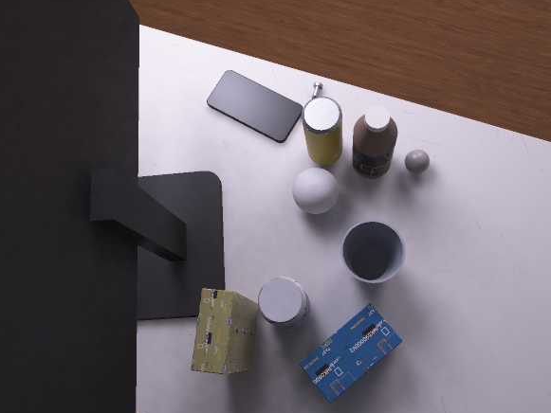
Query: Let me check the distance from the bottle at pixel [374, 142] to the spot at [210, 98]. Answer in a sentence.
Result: That's roughly 305 mm.
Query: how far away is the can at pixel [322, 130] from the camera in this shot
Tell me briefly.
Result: Approximately 717 mm.
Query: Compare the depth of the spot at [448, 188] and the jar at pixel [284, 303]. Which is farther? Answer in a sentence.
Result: The spot at [448, 188], it's more distant.
